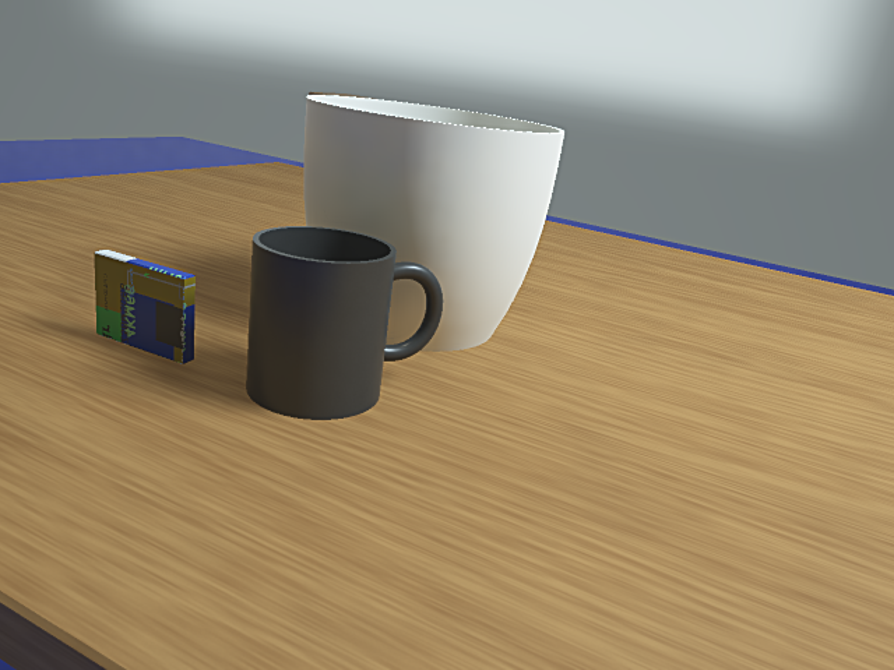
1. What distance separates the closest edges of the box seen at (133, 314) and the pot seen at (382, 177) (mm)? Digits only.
94
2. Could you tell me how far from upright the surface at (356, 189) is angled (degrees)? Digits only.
4
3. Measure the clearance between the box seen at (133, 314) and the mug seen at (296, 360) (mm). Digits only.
39
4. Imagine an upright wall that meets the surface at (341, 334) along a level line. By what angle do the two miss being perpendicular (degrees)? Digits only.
90
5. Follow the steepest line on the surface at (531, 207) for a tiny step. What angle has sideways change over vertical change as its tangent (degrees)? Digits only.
4
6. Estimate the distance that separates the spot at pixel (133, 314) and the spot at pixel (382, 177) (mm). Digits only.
169
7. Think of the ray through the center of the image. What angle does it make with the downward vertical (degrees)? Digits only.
70
